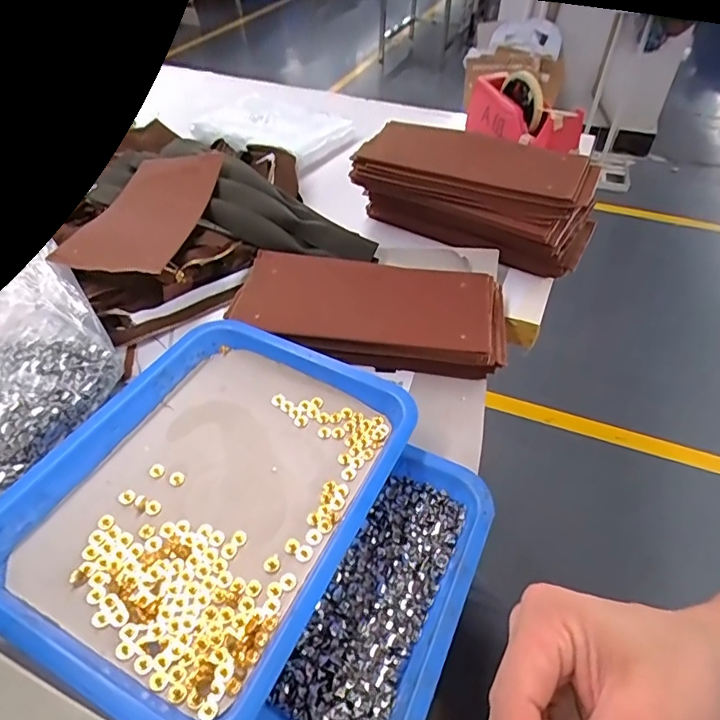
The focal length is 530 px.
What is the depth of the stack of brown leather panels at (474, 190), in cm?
65.4
